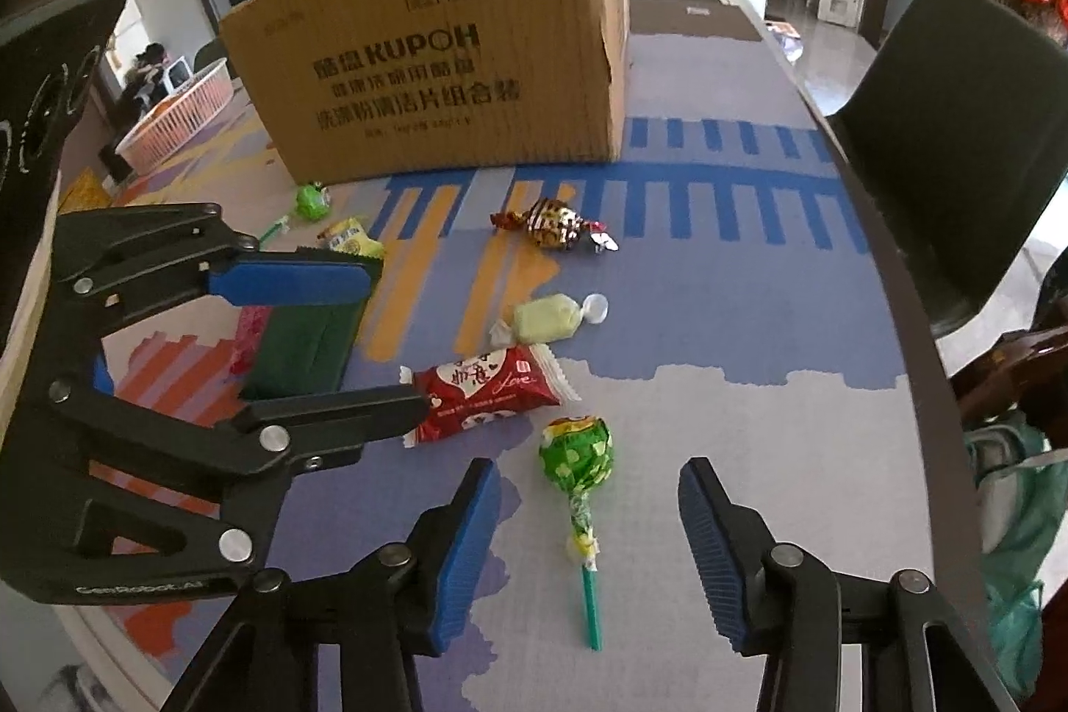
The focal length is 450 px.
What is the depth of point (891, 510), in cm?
13.2
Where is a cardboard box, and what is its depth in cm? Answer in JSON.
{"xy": [470, 40], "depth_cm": 17.6}
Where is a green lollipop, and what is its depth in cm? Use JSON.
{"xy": [576, 445], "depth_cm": 13.4}
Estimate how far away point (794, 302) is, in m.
0.184
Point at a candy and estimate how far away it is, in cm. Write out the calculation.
Pixel: (507, 382)
Edge pixels: (474, 356), (491, 420)
Size in pixels = √((491 - 474)² + (420 - 356)²) = 66 px
Actual size ≈ 2.4 cm
Depth = focal length · actual size / size in pixels = 450 · 2.4 / 66 = 16.4 cm
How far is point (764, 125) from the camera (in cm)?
26.1
